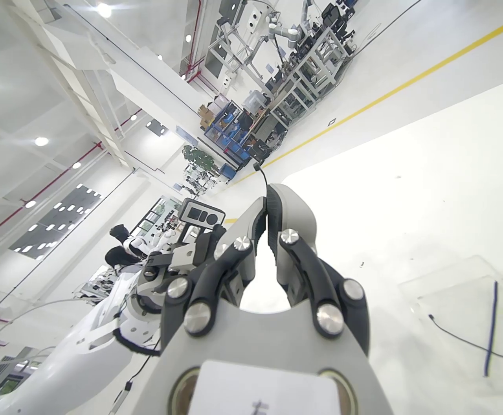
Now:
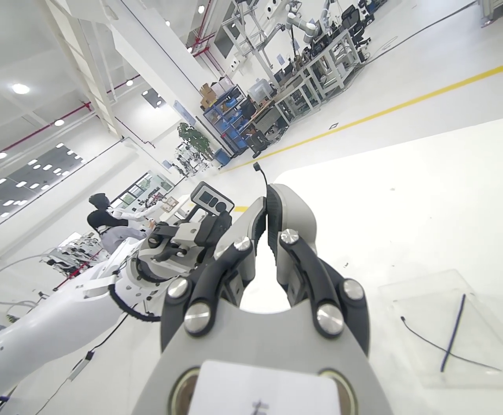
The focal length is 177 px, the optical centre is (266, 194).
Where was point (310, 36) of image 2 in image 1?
[294, 41]
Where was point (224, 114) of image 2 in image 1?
[224, 130]
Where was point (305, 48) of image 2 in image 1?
[292, 53]
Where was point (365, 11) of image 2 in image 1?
[344, 6]
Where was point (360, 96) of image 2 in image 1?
[353, 88]
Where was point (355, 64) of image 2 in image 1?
[343, 58]
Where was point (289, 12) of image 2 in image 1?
[269, 23]
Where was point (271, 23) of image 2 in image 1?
[255, 37]
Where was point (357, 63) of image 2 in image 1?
[345, 57]
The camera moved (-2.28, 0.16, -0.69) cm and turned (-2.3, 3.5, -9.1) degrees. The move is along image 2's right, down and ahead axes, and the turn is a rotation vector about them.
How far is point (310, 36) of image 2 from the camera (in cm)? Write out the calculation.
In image 1: (294, 41)
Lens distortion: small
Corrected for the turn = (294, 41) rotated by (2.3, -3.5, 9.1) degrees = (309, 36)
Disparity in x = 309 - 310 = -1 px, too small to triangulate
Estimated depth ~ 349.7 cm
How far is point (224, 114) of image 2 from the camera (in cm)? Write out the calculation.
In image 1: (224, 130)
Lens distortion: small
Corrected for the turn = (224, 130) rotated by (2.3, -3.5, 9.1) degrees = (223, 114)
Disparity in x = 223 - 224 = -1 px, too small to triangulate
Estimated depth ~ 425.7 cm
